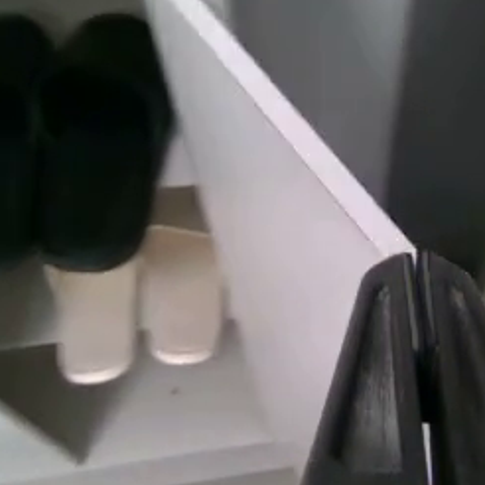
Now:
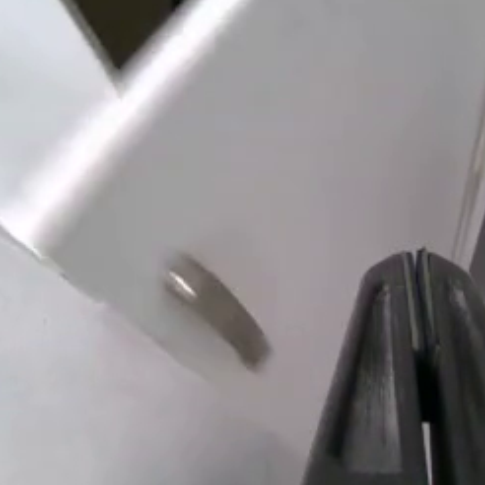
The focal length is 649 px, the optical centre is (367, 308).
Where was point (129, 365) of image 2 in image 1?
out of view
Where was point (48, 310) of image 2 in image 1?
out of view
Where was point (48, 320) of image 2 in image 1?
out of view
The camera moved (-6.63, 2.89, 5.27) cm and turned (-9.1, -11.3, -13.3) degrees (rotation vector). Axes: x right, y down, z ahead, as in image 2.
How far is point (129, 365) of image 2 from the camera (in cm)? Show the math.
Same point in image 1: out of view, so can't triangulate
Depth ≈ 105.3 cm
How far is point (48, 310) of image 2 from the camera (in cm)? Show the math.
Same point in image 1: out of view, so can't triangulate
Depth ≈ 108.4 cm
